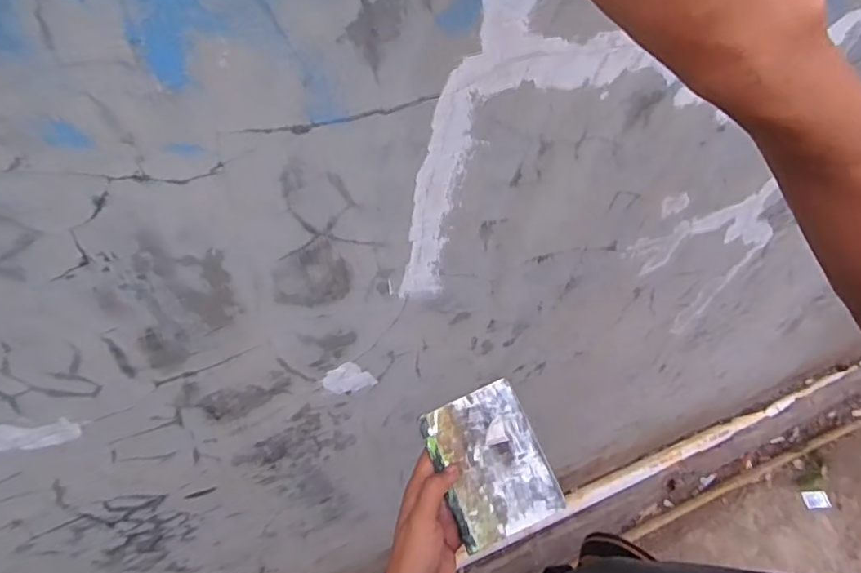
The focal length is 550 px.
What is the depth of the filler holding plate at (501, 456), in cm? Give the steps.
Opposite edges: (454, 400), (519, 537)
Physical span ≈ 12.9 cm
Span in the image = √((519 - 454)² + (537 - 400)²) = 152 px
Distance from the camera = focal length × physical span / span in the image = 550 × 12.9 / 152 = 46.7 cm
